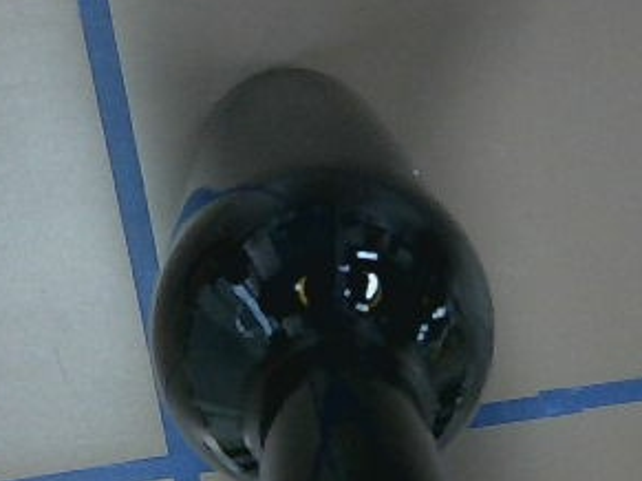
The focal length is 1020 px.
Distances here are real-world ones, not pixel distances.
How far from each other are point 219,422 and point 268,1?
18.0 centimetres

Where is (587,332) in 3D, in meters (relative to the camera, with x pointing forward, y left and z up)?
(0.385, -0.101, -0.034)

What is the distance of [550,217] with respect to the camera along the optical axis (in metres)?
0.369

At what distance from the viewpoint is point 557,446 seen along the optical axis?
1.313ft

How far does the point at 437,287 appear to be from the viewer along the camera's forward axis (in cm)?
19.9

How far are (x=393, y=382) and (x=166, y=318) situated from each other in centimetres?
5.8

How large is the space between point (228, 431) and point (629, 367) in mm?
236

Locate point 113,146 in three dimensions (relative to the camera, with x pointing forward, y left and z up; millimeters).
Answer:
(350, 71, 32)

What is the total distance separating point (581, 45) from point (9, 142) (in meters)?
0.199

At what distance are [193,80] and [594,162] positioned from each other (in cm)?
14.5

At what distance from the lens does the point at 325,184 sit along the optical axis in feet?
0.684

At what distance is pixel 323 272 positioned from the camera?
194 mm

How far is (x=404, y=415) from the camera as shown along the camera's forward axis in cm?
16.3

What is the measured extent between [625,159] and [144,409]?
0.651 feet

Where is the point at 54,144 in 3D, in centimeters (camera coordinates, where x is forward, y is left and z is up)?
(34.9, 9.1, 3.3)

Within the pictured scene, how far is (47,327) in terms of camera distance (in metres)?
0.371

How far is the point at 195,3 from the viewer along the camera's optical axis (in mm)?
336

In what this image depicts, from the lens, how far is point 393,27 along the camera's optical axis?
1.126 feet
